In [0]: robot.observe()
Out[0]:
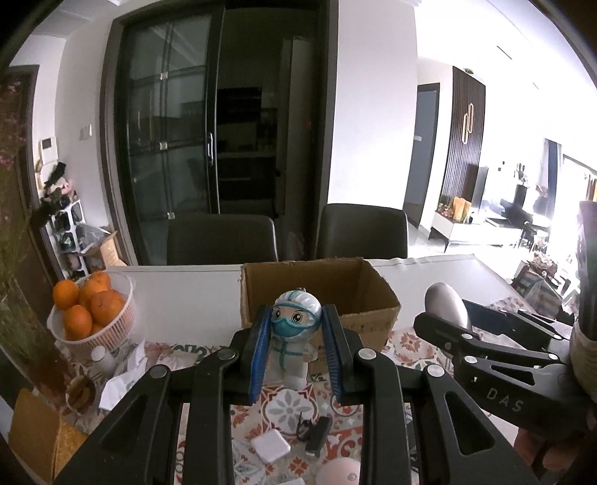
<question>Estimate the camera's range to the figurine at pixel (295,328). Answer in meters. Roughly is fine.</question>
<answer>approximately 0.11 m</answer>
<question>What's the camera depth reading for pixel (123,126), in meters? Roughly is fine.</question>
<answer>approximately 1.07 m</answer>
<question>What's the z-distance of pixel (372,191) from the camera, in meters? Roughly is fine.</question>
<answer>approximately 1.50 m</answer>
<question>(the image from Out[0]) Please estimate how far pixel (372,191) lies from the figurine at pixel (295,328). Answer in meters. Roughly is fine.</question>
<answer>approximately 1.56 m</answer>
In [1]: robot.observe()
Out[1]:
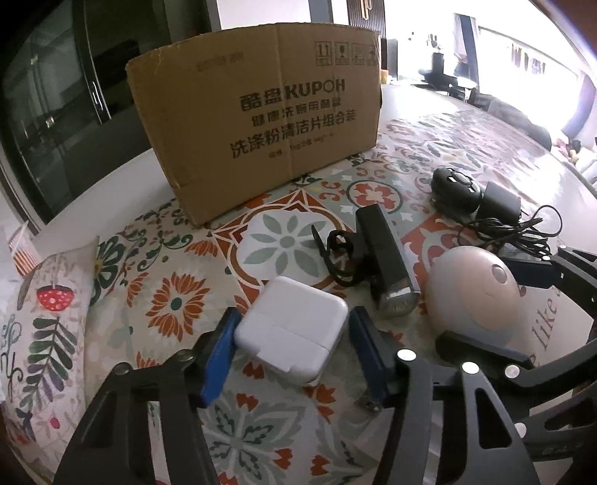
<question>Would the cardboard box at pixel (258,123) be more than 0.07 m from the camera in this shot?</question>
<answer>yes</answer>
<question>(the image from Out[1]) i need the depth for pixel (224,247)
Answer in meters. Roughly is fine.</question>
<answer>approximately 0.17 m</answer>
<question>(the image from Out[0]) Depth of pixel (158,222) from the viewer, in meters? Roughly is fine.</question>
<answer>approximately 1.50 m</answer>
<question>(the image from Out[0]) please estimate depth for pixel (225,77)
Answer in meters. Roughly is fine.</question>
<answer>approximately 1.21 m</answer>
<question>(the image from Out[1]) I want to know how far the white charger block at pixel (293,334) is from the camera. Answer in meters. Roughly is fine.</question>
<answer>approximately 0.10 m</answer>
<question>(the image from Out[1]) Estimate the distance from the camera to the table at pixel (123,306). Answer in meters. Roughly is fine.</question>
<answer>approximately 0.15 m</answer>
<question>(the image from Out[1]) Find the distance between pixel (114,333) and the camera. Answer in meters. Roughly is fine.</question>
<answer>approximately 0.13 m</answer>
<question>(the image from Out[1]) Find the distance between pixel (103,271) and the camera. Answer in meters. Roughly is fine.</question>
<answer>approximately 0.17 m</answer>
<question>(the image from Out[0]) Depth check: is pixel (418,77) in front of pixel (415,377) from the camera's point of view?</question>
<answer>no</answer>
